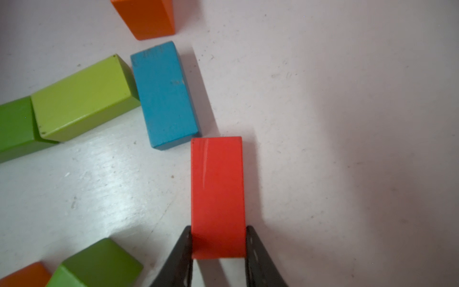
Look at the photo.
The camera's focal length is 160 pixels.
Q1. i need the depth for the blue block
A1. 9.7 cm.

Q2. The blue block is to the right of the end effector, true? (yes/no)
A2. No.

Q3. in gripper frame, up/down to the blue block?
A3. Up by 6.9 cm.

